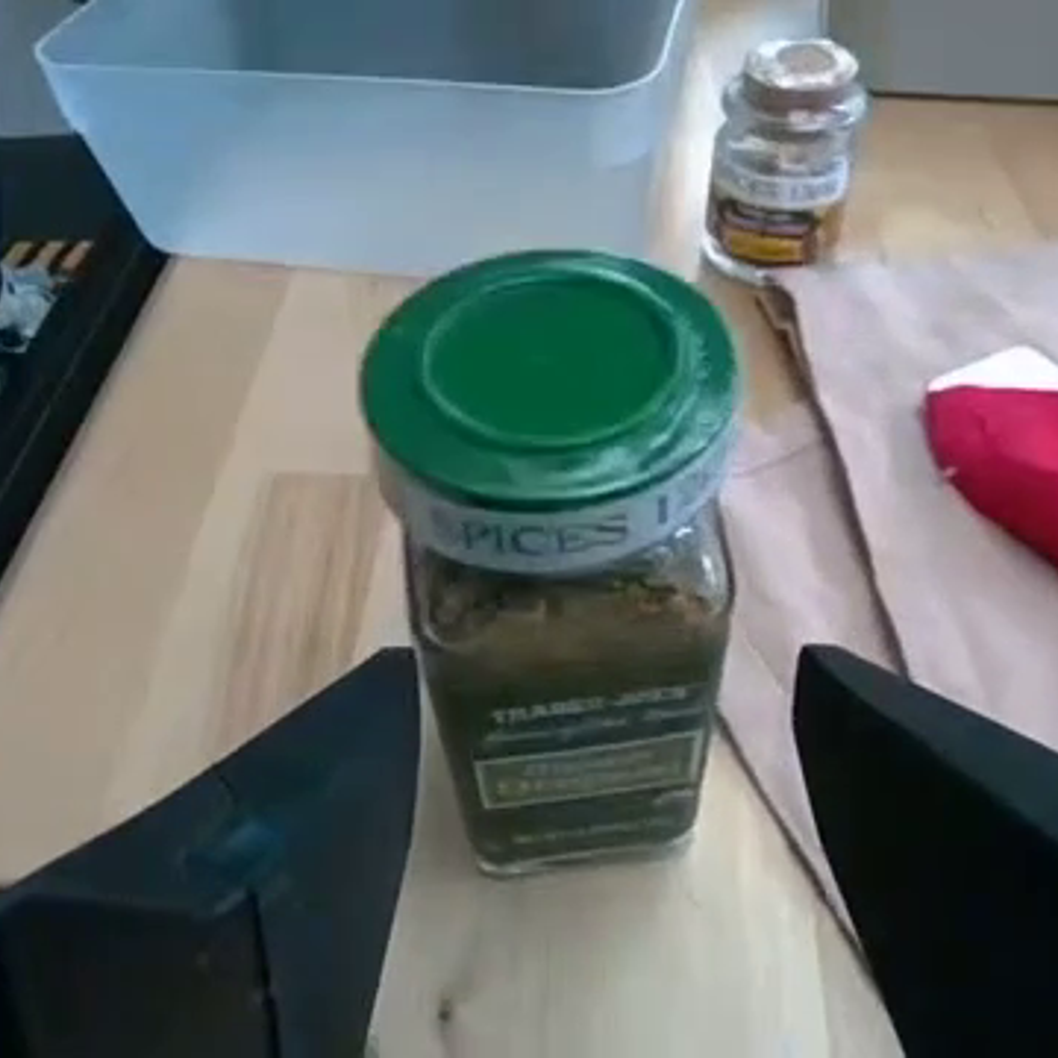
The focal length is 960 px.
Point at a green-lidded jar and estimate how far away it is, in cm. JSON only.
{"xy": [551, 365], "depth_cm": 11.0}
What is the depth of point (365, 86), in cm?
25.5
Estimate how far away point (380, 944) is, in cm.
8.7
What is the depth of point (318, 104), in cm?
26.3
